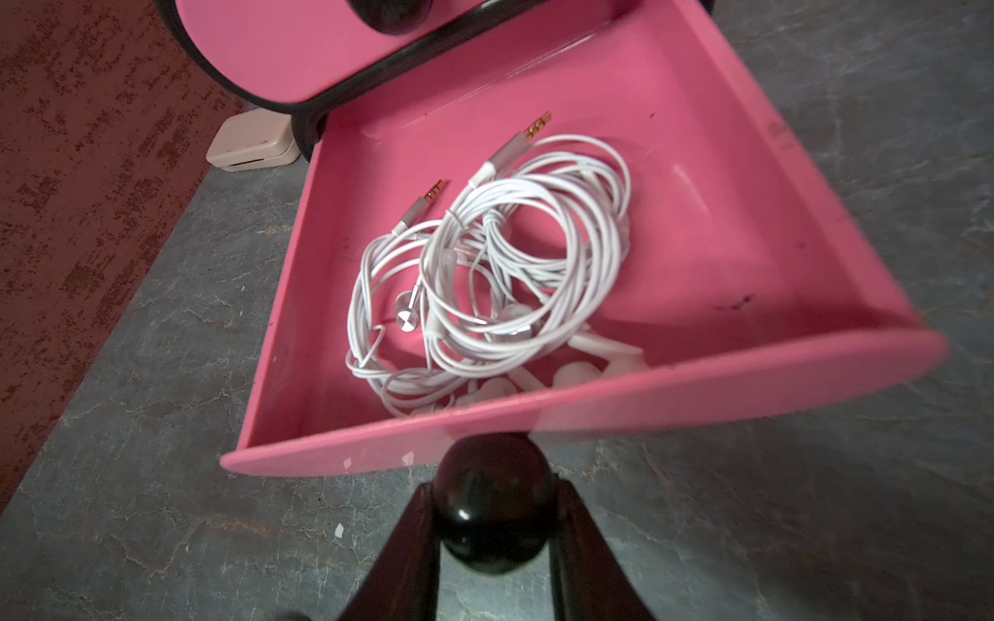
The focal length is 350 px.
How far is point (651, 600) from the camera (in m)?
0.145
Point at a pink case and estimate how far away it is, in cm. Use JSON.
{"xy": [757, 298], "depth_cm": 9.2}
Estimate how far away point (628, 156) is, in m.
0.125
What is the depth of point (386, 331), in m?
0.139
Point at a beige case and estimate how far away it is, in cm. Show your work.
Location: (253, 141)
Endpoints: (248, 111), (254, 168)
Apparent size = √((254 − 248)² + (168 − 111)²) = 57 px
Real size ≈ 7.4 cm
Distance = focal length × real size / apparent size = 350 × 7.4 / 57 = 45.4 cm
